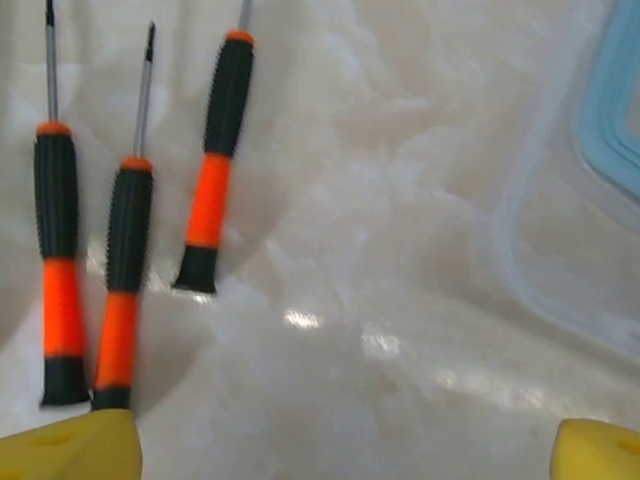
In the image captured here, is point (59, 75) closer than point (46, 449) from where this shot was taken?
No

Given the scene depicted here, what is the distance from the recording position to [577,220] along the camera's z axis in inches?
8.75

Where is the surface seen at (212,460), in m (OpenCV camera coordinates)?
(-0.038, 0.077, 0.199)

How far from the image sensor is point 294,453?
203 millimetres

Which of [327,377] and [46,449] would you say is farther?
[327,377]

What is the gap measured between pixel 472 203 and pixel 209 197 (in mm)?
99

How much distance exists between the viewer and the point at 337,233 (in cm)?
21.1

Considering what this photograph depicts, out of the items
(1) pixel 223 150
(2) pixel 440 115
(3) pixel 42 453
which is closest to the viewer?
(3) pixel 42 453

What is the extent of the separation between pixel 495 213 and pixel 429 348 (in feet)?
0.19

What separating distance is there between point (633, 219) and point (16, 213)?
23.4 cm

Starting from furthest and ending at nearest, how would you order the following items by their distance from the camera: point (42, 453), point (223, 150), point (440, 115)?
point (440, 115), point (223, 150), point (42, 453)

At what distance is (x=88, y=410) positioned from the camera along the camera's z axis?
0.19 meters

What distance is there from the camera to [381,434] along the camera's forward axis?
0.678 ft

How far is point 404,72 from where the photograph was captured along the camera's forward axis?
0.717 ft

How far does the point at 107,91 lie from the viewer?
0.20 meters

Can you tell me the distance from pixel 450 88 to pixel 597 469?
170mm

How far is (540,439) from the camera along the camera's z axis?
0.21 m

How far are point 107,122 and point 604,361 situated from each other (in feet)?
0.69

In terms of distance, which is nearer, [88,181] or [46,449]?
[46,449]

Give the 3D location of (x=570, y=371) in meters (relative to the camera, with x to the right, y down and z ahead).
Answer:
(0.098, 0.052, 0.217)

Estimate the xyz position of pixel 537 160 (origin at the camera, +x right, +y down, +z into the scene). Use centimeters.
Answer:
(8.7, -3.2, 22.2)

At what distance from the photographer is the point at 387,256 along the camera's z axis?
212mm

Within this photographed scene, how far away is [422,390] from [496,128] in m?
0.11
